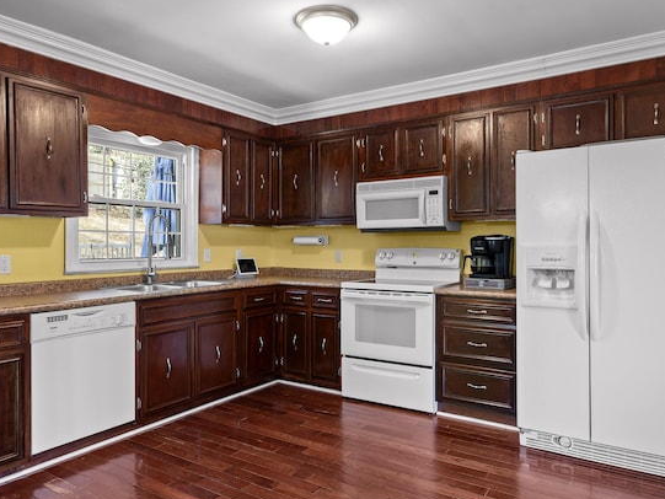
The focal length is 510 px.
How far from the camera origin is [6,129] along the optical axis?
9.52 ft

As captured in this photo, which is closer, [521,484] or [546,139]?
[521,484]

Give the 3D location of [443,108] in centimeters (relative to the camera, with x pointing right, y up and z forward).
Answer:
(87, 111, 399)

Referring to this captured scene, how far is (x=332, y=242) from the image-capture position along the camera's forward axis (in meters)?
4.87

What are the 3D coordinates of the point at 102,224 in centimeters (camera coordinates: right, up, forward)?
(-171, 19, 381)

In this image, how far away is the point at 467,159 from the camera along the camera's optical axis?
3834 mm

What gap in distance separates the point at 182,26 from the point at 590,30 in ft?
7.95

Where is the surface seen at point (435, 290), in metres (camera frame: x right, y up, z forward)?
(0.73, -0.29, 3.59)

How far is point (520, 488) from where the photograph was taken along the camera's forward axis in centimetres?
254

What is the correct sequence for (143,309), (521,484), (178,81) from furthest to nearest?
(178,81) > (143,309) > (521,484)

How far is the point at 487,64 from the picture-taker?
142 inches

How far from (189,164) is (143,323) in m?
1.64

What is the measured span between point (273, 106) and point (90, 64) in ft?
5.60

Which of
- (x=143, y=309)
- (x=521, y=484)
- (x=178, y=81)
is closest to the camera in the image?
(x=521, y=484)

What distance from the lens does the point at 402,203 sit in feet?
13.2

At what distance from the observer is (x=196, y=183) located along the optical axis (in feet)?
14.5

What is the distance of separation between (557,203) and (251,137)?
273cm

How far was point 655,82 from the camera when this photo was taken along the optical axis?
3.17 meters

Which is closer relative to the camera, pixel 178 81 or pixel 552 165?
pixel 552 165

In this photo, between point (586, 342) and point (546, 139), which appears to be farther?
point (546, 139)

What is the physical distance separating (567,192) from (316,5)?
175cm

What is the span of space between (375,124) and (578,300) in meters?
2.21

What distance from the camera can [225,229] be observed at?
4.73m
